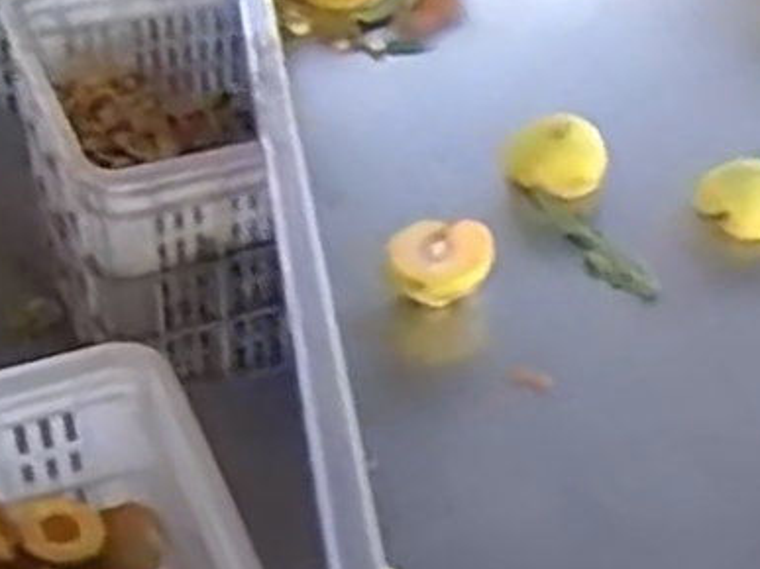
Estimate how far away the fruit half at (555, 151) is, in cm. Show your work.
Edge pixels: (502, 157), (609, 157)
Actual size ≈ 7.1 cm
Size in the image = 609 - 502 = 107 px
Focal length ≈ 1390 px
Depth = focal length · actual size / size in the image = 1390 · 7.1 / 107 = 92.2 cm
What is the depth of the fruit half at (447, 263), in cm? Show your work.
Edge pixels: (386, 263), (494, 263)
Actual size ≈ 6.5 cm
Size in the image = 494 - 386 = 108 px
Depth = focal length · actual size / size in the image = 1390 · 6.5 / 108 = 83.7 cm
